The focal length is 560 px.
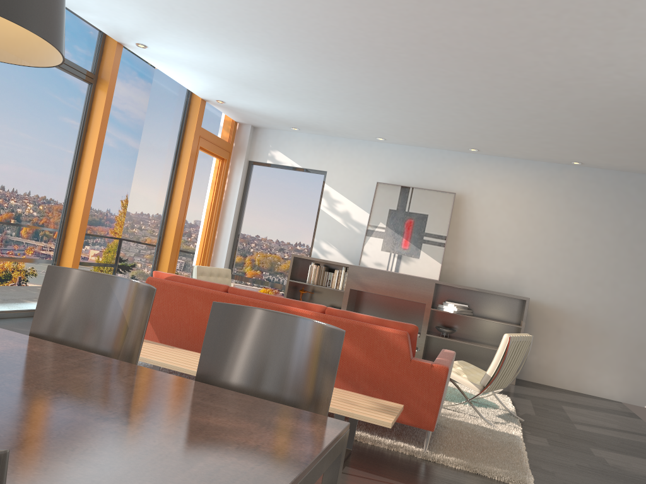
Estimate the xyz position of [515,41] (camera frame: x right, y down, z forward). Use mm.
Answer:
(1524, -1551, 4425)

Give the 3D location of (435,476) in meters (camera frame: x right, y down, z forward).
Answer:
(0.69, 1.46, 3.41)

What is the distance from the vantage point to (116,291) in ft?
7.04

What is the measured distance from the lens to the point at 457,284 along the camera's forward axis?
26.7 feet

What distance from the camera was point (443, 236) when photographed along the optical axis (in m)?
8.20

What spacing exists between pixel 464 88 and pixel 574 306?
12.8 ft

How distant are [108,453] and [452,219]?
7.71 metres

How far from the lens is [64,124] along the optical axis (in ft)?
19.6

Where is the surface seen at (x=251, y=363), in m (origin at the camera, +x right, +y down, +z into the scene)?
(-0.25, 0.44, 1.93)

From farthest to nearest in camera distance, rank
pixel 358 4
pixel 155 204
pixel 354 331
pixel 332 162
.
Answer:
pixel 332 162, pixel 155 204, pixel 358 4, pixel 354 331

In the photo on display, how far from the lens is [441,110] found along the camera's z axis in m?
6.59

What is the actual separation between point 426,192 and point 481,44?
394cm

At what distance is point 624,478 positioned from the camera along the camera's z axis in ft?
13.4

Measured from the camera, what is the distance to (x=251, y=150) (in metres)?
9.44

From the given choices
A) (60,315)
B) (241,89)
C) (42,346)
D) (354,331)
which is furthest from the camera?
(241,89)

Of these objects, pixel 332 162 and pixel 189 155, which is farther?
pixel 332 162

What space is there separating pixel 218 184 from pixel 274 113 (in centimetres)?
168

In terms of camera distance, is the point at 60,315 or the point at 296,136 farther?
the point at 296,136

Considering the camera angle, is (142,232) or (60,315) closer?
(60,315)

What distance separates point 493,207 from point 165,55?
4990mm

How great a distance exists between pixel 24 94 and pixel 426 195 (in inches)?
213

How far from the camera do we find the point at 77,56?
6.00 meters

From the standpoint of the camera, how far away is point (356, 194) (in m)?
8.87
